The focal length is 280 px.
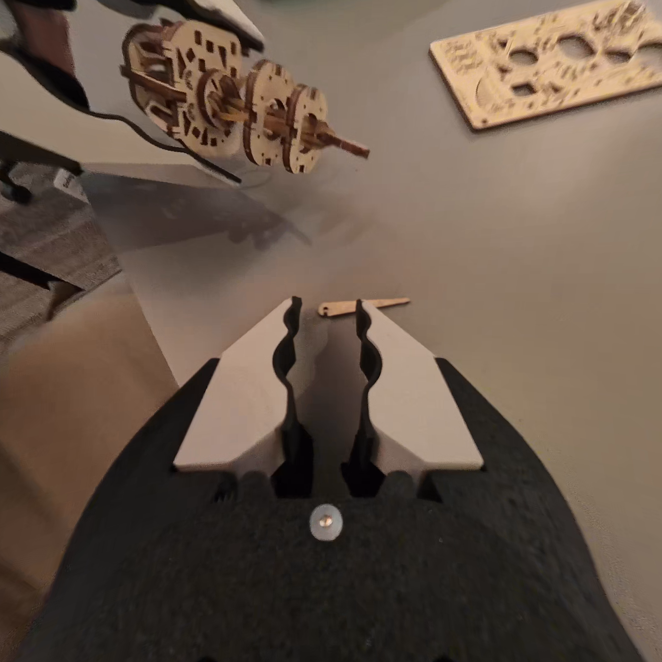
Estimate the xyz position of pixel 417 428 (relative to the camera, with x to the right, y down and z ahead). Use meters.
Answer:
(0.022, 0.025, 0.071)

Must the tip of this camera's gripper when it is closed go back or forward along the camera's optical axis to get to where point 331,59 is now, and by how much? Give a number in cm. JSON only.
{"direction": "forward", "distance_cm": 6.6}

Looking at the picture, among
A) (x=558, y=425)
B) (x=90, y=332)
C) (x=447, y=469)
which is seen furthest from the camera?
(x=90, y=332)

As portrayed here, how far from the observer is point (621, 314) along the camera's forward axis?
0.509 feet

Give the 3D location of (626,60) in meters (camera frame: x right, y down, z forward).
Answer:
(0.218, -0.199, 0.205)

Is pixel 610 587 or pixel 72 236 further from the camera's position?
pixel 72 236

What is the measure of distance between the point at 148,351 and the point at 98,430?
0.05 metres

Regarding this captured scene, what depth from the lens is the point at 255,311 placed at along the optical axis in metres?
0.17

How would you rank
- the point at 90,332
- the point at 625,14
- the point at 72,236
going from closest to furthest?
the point at 90,332 < the point at 625,14 < the point at 72,236

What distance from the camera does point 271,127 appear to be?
116 mm

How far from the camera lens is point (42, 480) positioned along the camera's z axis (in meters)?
0.16

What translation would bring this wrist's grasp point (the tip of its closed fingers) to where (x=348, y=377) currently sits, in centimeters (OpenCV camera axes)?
(1.0, 4.0, 0.0)

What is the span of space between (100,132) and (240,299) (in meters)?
0.09

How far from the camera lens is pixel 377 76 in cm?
21.2

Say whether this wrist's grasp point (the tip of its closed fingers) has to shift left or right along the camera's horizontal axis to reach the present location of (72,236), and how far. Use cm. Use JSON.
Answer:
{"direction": "left", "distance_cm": 89.1}

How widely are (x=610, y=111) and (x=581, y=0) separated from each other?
120 mm

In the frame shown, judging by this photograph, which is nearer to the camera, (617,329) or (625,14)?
(617,329)

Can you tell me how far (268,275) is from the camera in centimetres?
17.1

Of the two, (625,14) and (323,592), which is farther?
(625,14)

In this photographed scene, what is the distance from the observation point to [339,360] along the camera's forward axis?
0.508 ft

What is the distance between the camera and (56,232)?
96.8cm

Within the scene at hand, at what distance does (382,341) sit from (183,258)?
0.14 m

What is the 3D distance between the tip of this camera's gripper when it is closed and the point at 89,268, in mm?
1121

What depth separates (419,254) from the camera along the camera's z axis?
0.17 m

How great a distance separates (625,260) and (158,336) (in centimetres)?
27.6

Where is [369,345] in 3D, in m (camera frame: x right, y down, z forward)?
(0.014, 0.005, 0.104)

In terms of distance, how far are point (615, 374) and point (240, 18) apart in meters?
0.25
